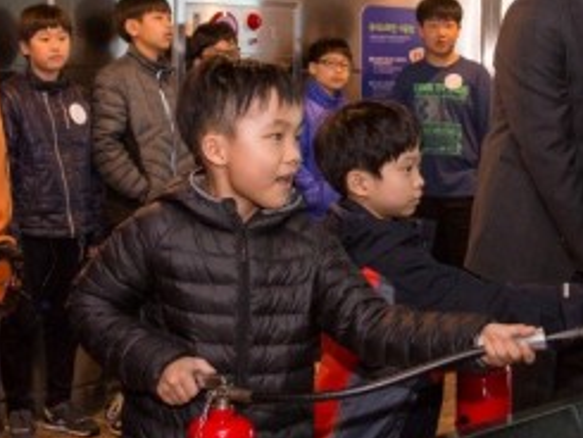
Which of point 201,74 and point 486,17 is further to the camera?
point 486,17

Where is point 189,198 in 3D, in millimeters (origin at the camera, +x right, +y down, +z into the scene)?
(-203, -41, 2562)

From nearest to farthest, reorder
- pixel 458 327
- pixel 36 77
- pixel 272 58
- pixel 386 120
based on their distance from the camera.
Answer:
pixel 458 327 < pixel 386 120 < pixel 36 77 < pixel 272 58

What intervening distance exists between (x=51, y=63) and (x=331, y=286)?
12.7ft

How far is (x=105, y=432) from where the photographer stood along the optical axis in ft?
20.7

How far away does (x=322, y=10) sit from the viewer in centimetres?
793

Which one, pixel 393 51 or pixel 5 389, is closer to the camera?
pixel 5 389

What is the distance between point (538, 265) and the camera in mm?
3436

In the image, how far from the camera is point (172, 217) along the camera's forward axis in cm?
256

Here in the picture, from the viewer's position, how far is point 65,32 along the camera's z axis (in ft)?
20.3

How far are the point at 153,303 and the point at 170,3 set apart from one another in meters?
4.78

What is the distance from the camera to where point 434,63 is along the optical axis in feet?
25.1

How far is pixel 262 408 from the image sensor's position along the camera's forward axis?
99.1 inches

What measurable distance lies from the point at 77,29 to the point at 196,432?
5070 millimetres

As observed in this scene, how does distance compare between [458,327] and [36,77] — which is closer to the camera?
[458,327]

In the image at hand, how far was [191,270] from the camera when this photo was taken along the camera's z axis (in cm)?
253

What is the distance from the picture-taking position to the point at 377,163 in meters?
3.01

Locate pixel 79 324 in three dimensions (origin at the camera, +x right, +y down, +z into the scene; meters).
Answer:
(-0.42, 0.21, 2.56)

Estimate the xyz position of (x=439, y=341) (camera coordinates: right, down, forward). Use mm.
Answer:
(287, 237, 2463)

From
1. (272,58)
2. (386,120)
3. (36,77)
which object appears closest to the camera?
(386,120)

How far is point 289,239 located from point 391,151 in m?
0.52

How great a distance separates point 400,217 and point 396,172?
0.57ft

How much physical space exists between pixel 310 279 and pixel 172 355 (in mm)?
360
